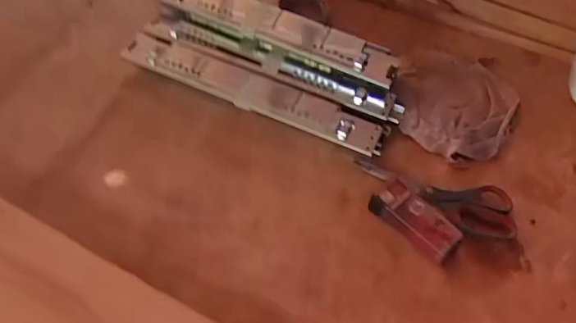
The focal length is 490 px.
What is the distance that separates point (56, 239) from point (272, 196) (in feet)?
0.806

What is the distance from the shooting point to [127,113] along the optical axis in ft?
2.125

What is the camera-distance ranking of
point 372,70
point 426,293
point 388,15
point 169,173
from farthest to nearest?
point 388,15, point 372,70, point 169,173, point 426,293

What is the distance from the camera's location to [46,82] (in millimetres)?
696

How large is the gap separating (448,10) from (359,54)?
0.224 metres

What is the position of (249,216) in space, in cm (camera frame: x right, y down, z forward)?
(-4.6, 6.6, 59.0)

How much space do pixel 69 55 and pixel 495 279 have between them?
64.5cm

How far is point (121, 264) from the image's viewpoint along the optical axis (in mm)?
534

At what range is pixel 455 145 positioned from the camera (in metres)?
0.641

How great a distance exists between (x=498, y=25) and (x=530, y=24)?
0.048m

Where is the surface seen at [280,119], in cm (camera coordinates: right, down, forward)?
(-1.0, -5.6, 64.4)

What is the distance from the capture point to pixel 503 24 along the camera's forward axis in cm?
77.0

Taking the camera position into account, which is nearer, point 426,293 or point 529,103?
point 426,293

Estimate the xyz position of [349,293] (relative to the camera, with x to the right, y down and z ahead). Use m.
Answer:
(0.068, 0.145, 0.538)

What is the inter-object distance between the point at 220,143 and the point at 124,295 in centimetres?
22.6

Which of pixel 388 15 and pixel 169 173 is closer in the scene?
pixel 169 173

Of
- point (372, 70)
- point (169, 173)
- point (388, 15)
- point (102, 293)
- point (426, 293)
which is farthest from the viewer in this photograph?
point (388, 15)

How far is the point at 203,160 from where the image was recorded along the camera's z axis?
0.621m

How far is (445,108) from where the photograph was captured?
2.203 feet

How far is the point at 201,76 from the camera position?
0.676 m

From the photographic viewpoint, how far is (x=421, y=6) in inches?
32.49

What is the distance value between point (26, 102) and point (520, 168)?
2.221ft
